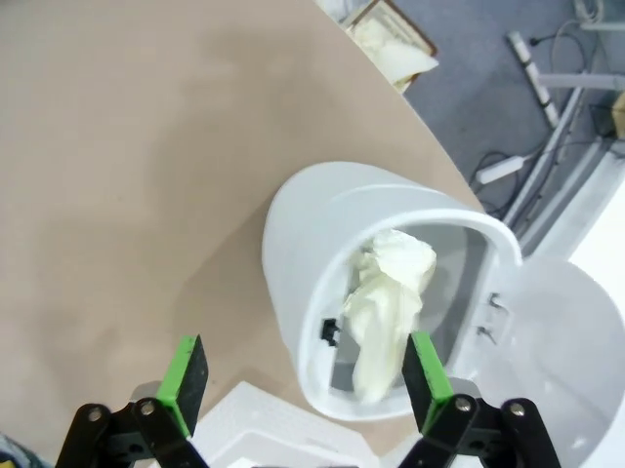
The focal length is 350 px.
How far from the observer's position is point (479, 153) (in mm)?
1339

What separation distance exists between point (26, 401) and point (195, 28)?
414 mm

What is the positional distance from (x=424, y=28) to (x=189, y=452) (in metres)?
1.403

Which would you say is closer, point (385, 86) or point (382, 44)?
point (385, 86)

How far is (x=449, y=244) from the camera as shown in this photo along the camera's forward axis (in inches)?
9.39

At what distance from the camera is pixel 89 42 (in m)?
0.189

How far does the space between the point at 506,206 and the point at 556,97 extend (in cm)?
62.9

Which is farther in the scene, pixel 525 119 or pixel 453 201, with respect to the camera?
pixel 525 119

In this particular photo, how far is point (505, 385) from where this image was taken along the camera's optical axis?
0.168m

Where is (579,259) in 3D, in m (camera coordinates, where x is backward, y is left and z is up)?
(-0.421, -0.395, -0.024)

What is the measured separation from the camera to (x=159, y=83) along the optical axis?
0.711 ft

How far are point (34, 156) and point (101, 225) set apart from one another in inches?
3.17

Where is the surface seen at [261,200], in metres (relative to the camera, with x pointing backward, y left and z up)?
(-0.269, 0.040, 0.033)

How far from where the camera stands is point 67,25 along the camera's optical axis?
0.178 m

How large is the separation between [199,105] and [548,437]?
0.263m

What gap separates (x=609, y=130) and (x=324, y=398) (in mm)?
2355

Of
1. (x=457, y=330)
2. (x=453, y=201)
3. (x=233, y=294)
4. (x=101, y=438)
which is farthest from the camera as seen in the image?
(x=233, y=294)

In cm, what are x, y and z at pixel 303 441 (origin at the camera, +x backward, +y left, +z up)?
(-29.5, 0.9, -18.4)

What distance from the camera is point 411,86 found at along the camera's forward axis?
1169mm

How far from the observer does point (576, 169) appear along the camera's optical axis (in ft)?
5.085

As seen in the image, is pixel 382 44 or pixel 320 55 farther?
pixel 382 44

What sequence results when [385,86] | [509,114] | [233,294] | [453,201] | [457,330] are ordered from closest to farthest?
[453,201] < [457,330] < [385,86] < [233,294] < [509,114]

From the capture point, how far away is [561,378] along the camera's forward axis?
0.404 feet
